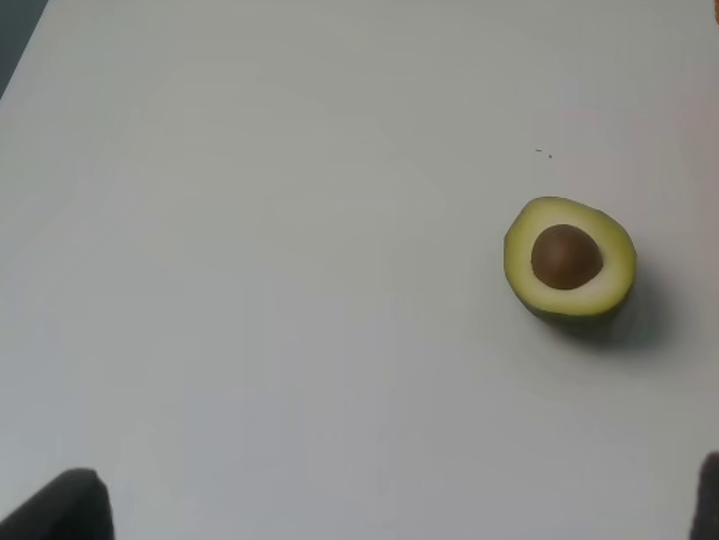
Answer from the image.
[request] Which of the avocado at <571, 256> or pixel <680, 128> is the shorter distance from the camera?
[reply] The avocado at <571, 256>
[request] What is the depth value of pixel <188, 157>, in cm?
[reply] 52.7 cm
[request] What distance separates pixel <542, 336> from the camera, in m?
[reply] 0.439 m
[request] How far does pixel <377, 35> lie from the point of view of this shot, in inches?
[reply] 23.7 in
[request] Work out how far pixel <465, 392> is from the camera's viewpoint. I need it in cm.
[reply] 42.0 cm
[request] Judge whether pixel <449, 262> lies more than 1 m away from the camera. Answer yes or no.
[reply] No
